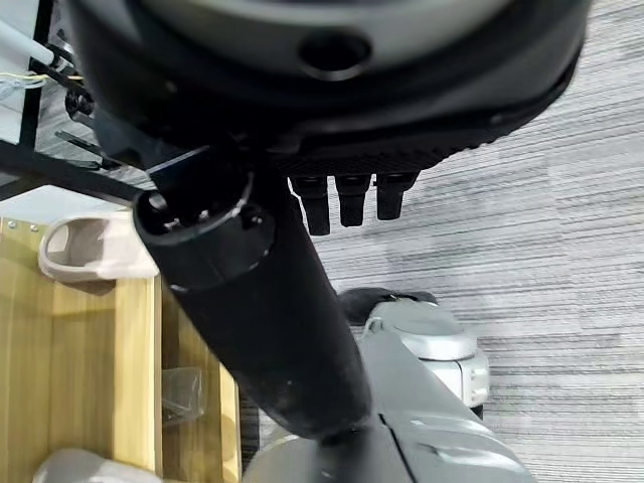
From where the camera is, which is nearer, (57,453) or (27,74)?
(57,453)

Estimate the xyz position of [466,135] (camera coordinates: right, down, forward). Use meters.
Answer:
(0.028, -0.023, 0.059)

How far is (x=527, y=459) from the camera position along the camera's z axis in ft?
1.58

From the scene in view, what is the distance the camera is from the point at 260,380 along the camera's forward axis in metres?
0.08

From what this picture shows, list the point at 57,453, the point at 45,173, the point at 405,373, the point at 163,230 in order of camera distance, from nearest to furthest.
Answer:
the point at 163,230 → the point at 405,373 → the point at 45,173 → the point at 57,453

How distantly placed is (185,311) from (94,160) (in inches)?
42.73

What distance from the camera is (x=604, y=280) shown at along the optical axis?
0.48 metres

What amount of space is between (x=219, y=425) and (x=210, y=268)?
614mm

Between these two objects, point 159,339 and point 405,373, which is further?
point 159,339

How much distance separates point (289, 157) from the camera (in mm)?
64

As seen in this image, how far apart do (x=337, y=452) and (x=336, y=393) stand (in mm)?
25

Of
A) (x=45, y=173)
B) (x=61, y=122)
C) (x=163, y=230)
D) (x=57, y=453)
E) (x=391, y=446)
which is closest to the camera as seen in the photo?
(x=163, y=230)

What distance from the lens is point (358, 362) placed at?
9.8 centimetres

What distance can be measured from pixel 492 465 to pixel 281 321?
9.0 cm

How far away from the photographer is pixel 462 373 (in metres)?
0.31

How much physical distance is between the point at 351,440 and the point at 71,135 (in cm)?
116.5

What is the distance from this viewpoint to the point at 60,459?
0.43m

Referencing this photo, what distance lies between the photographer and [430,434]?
4.57 inches

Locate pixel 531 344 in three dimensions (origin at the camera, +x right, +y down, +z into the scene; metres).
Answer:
(0.343, 0.152, 0.497)

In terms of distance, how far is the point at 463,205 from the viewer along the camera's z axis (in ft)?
1.82

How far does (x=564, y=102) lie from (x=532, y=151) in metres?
0.10

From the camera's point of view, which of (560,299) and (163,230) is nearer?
(163,230)

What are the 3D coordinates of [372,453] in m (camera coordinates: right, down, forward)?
(0.018, 0.068, 0.103)
